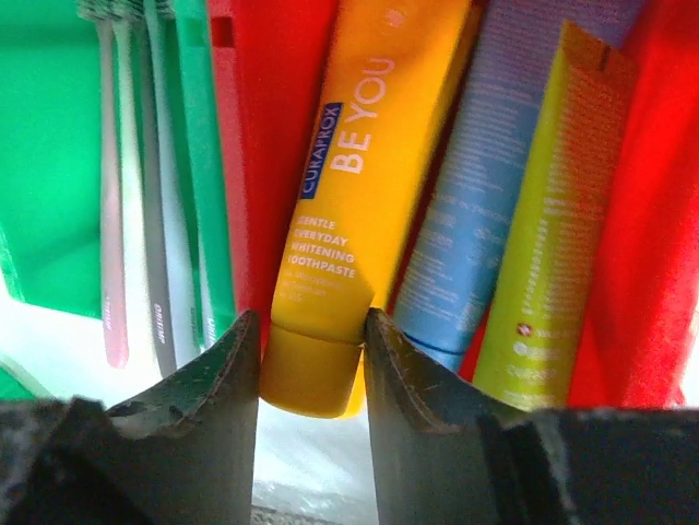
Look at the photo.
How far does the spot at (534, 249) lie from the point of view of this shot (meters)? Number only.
0.134
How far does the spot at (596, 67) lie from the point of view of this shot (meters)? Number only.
0.133
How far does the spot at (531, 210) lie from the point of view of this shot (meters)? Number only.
0.134
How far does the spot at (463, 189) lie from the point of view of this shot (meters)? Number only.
0.149
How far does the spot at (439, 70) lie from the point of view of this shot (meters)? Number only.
0.135
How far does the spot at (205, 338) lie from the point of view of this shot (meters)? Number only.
0.197
